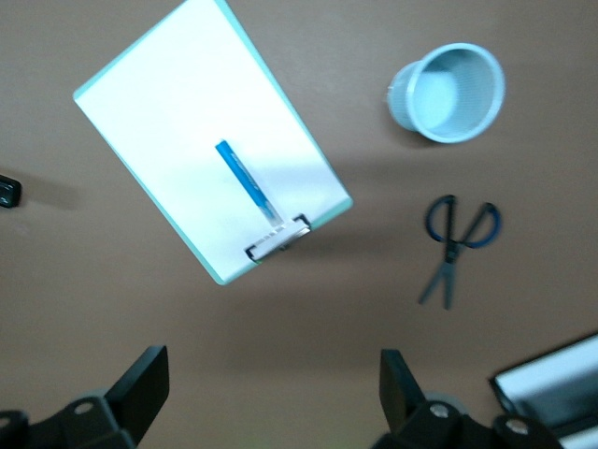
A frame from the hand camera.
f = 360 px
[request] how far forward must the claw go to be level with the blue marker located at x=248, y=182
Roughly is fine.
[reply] Roughly 0.30 metres
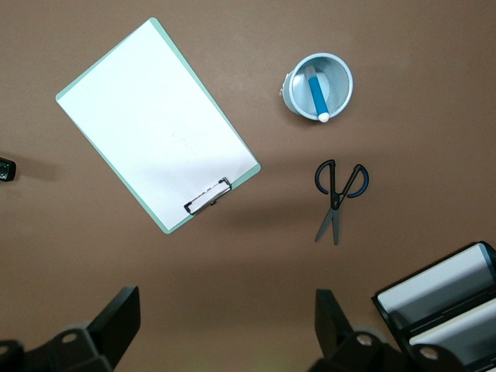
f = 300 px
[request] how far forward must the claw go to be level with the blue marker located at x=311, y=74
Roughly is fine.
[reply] Roughly 0.33 metres
